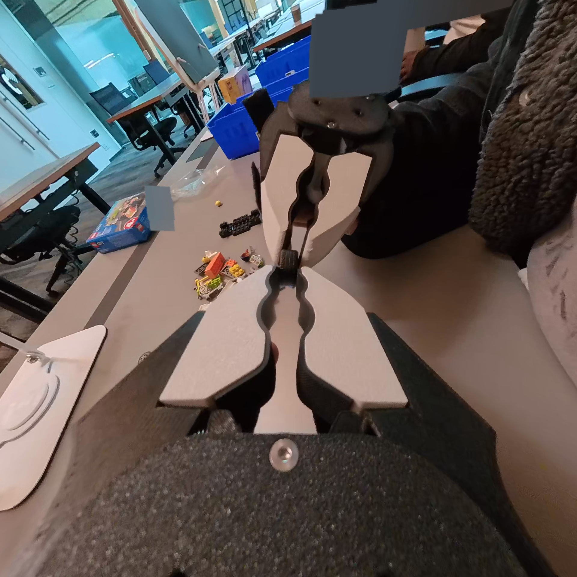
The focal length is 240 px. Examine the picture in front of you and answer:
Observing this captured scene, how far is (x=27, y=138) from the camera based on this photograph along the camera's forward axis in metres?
3.862

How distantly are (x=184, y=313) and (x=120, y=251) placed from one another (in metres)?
0.343

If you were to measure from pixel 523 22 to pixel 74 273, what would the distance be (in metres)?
3.056

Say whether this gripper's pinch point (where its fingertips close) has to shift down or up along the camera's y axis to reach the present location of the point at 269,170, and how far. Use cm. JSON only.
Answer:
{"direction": "up", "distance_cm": 6.7}

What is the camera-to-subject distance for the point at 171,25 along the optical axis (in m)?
0.814

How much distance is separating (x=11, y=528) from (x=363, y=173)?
18.08 inches

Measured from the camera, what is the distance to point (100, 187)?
4072 mm

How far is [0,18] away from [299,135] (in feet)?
23.158

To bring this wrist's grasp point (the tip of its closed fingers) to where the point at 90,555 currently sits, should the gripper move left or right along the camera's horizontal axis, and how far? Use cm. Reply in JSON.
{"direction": "left", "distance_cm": 2.9}

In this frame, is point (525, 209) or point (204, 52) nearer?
point (525, 209)

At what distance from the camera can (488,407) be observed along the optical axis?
17.7 centimetres

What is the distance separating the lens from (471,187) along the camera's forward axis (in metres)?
0.283

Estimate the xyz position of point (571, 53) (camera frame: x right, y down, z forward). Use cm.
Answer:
(14.7, -12.2, 12.6)

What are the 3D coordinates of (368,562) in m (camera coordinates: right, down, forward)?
(0.012, 0.042, 0.037)

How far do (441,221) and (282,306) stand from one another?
0.210m

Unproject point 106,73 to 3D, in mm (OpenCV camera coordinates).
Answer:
(-3509, -4153, 4676)

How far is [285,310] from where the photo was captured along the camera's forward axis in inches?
11.57

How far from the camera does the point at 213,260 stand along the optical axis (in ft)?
1.223

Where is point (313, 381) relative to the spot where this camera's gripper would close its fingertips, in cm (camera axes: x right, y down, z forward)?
(0.8, 3.6, -7.5)

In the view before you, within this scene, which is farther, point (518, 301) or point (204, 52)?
point (204, 52)

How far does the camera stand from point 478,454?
5.3 cm

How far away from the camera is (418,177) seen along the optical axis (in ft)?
0.900

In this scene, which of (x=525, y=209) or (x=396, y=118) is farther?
(x=396, y=118)

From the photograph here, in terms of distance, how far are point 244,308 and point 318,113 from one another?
0.501 feet

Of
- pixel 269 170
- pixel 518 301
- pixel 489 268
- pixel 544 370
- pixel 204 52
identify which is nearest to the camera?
pixel 269 170

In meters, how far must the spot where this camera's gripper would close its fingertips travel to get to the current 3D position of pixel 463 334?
0.176

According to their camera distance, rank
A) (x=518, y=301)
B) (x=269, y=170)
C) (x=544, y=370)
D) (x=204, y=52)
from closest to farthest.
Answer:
(x=269, y=170), (x=544, y=370), (x=518, y=301), (x=204, y=52)
